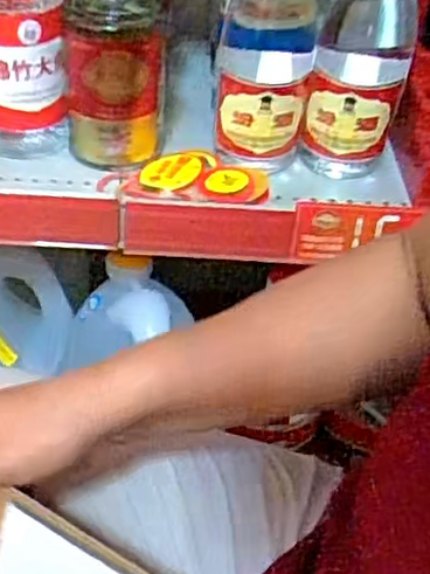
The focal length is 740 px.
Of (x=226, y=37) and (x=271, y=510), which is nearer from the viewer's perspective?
(x=271, y=510)

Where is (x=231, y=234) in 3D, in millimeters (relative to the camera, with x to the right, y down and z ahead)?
(12, -40, 583)

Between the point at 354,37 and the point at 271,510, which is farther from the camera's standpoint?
the point at 354,37

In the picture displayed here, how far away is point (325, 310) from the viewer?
42.0cm

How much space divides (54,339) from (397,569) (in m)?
0.45

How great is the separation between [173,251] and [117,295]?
0.11 m

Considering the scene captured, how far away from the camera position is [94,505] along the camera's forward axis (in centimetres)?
46.4

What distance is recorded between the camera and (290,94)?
599mm

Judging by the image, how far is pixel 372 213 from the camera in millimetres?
586

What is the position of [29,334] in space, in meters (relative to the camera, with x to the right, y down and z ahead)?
(-0.187, 0.048, 0.727)

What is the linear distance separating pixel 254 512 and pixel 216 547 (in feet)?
0.11

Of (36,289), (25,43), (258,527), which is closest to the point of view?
(258,527)

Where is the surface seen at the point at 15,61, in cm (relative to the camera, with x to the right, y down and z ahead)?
(-15.7, -17.6, 58.2)

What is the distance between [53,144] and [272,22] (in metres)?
0.21

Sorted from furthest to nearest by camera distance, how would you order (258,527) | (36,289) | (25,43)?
(36,289) > (25,43) > (258,527)

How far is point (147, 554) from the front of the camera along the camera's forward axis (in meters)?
0.46

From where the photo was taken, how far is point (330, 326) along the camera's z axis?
413mm

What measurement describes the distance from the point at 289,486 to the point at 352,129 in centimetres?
29.5

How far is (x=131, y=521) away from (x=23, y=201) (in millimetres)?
259

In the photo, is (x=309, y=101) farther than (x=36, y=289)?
No

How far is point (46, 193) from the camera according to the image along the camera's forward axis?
1.907 ft

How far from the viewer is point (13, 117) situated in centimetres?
61.5

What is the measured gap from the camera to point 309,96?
0.61m
